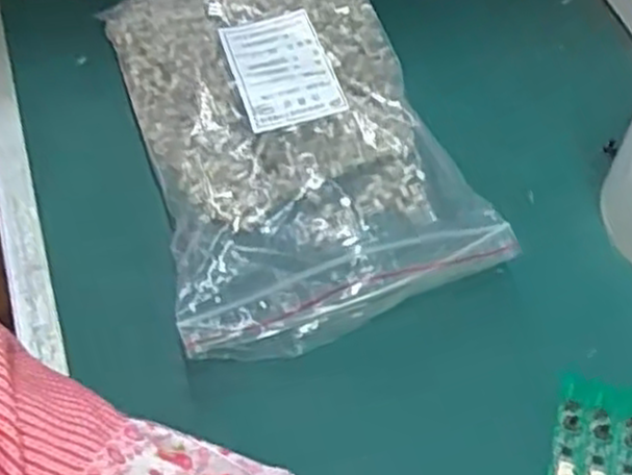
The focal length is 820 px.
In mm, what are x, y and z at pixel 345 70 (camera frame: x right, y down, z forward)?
(17, -96, 473)

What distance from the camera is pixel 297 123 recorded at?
16.74 inches

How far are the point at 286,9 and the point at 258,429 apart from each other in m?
0.239

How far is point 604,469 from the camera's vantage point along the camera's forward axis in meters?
0.355

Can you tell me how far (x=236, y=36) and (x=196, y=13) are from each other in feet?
0.102

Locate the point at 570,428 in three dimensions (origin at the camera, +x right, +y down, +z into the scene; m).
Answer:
(0.115, 0.087, 0.365)

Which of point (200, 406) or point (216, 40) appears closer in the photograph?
point (200, 406)

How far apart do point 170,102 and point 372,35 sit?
0.123m

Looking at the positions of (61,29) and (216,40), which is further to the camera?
(61,29)

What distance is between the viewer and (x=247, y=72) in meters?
0.447

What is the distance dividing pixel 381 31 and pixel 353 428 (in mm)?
234

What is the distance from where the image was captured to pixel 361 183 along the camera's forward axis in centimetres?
43.6

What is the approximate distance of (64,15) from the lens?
517 millimetres

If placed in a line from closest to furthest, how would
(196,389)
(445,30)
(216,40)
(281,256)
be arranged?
(196,389) → (281,256) → (216,40) → (445,30)

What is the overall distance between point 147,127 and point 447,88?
173 millimetres

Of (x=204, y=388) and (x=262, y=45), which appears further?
(x=262, y=45)

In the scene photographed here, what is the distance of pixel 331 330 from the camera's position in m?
0.386

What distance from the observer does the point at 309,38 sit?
45.2 centimetres

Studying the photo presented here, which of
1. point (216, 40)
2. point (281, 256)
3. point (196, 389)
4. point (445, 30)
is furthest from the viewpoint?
point (445, 30)

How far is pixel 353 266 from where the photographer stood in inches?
14.49

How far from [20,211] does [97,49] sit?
12.5cm

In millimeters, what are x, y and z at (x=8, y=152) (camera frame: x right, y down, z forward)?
(-168, -46, 461)

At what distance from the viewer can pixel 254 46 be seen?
45.2 centimetres
